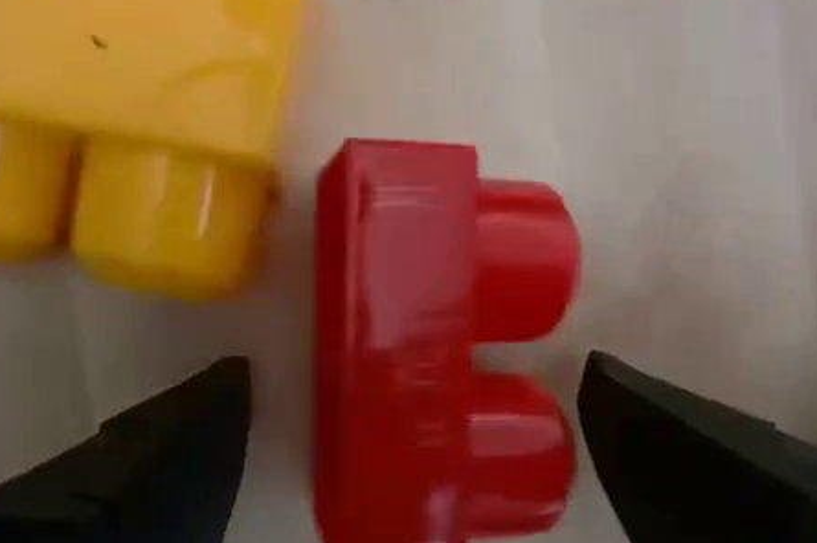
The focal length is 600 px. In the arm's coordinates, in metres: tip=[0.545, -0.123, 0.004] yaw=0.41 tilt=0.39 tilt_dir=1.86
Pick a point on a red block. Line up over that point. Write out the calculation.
Red block: at (445, 246)
Spot straight below the gripper: (414, 380)
Error right in the image ≈ 0.000 m
Error up in the image ≈ 0.022 m
Image right, in the arm's axes = (cos(yaw), sin(yaw)) = (cos(0.41), sin(0.41)) = (0.917, 0.399)
Image up, in the arm's axes = (-sin(yaw), cos(yaw)) = (-0.399, 0.917)
Move = error right × image right + error up × image up = 0.000 × (0.917, 0.399) + 0.022 × (-0.399, 0.917) = (-0.009, 0.020) m
New position = tip + move = (0.545, -0.123) + (-0.009, 0.020) = (0.536, -0.103) m
Length of the move = √((-0.009)² + 0.020²) = 0.022 m
Already lined up (within 0.02 m)? 0.022 ≥ 0.02, so no
